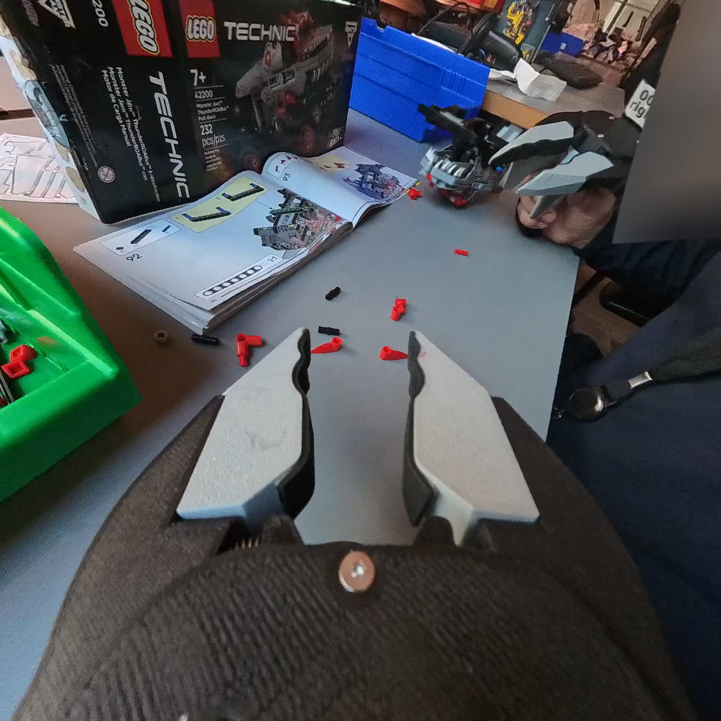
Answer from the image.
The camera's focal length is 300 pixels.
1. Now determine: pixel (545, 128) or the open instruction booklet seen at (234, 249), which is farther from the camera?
pixel (545, 128)
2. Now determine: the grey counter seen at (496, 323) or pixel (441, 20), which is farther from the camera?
pixel (441, 20)
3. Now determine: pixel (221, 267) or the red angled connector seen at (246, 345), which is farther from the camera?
pixel (221, 267)
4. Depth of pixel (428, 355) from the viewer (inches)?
4.4
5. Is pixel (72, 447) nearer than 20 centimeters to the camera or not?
yes
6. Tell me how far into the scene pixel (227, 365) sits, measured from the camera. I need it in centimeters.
19.4
